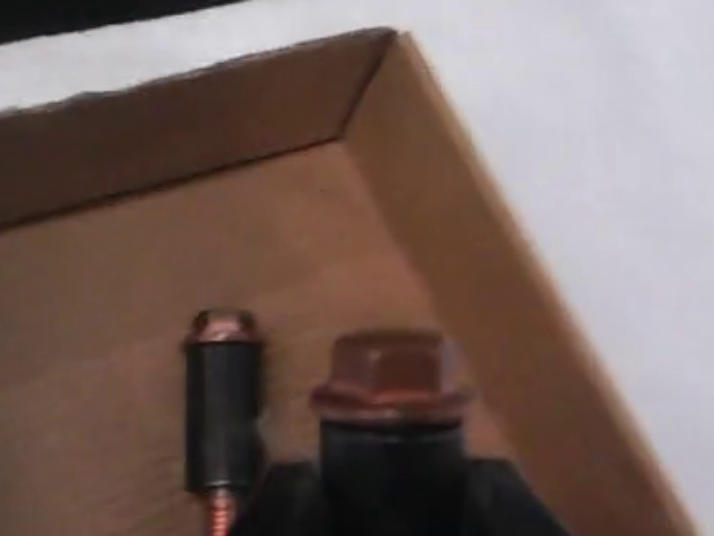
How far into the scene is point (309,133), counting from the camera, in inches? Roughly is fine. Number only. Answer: 10
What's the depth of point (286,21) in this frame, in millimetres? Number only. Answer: 285
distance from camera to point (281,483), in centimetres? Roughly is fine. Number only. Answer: 11
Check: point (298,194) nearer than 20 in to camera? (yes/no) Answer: yes
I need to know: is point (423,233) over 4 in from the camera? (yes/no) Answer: yes
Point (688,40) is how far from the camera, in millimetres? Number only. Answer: 337
